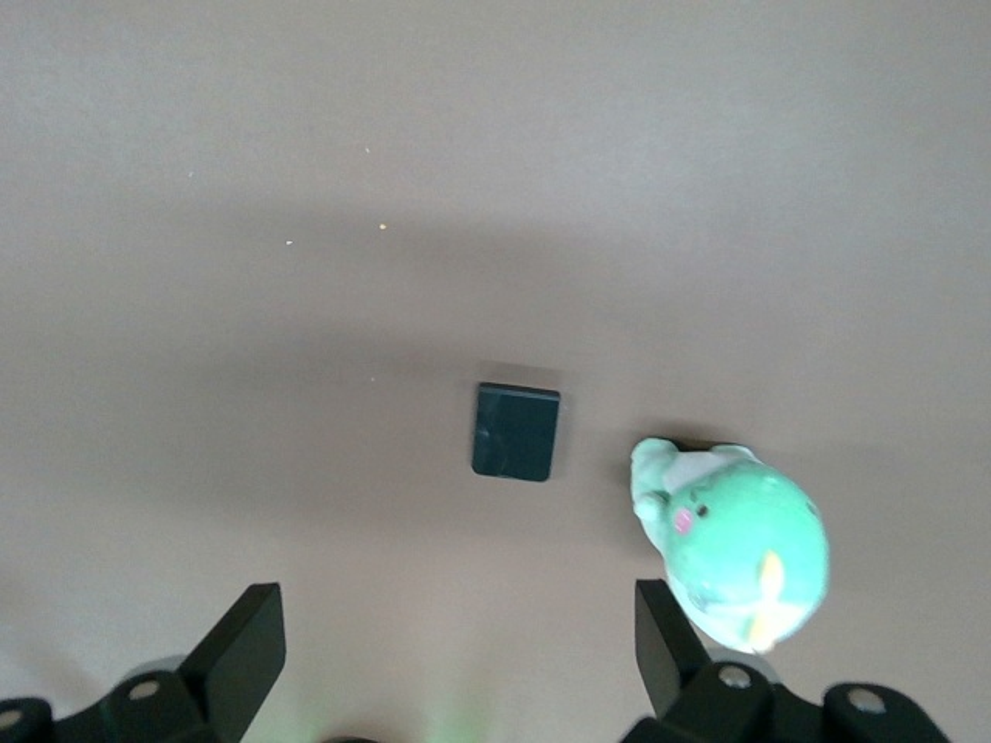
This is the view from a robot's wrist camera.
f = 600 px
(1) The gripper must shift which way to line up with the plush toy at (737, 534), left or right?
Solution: right
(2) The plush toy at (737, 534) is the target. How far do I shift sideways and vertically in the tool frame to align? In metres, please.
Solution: 0.157 metres to the right; 0.061 metres down
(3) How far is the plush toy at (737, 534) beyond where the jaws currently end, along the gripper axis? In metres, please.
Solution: 0.191 metres
